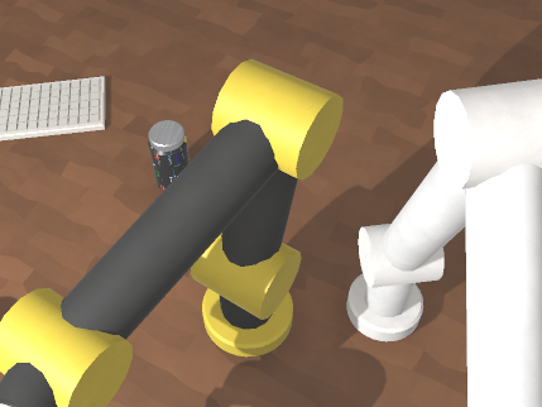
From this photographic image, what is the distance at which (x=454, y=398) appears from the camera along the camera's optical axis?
0.94 m

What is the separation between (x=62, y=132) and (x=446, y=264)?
688 millimetres

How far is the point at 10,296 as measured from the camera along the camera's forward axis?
101.8 cm

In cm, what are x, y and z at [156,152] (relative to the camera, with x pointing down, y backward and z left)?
(-8.0, -105.7, 18.0)

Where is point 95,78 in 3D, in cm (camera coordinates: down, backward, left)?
(-23.8, -127.9, 33.5)

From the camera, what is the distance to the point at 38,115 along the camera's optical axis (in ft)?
4.02

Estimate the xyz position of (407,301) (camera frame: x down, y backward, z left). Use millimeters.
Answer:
(132, -957, -180)

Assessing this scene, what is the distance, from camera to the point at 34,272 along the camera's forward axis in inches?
41.09

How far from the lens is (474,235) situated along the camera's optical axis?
55.3 cm

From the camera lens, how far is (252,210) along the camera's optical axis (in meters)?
0.79

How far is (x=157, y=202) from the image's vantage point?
2.297 ft

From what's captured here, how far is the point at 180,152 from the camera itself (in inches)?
41.80

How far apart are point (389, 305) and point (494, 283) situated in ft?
1.35

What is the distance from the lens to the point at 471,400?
563mm
